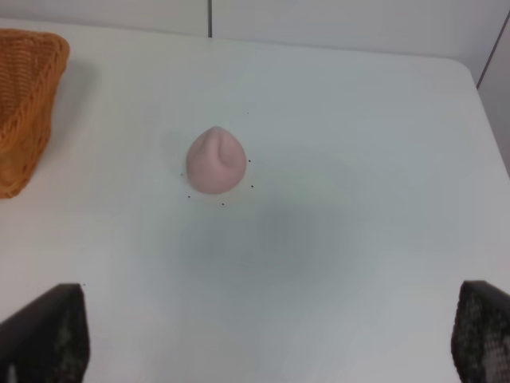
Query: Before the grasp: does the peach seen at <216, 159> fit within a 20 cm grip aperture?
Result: Yes.
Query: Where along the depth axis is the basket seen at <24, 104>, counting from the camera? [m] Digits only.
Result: 0.450
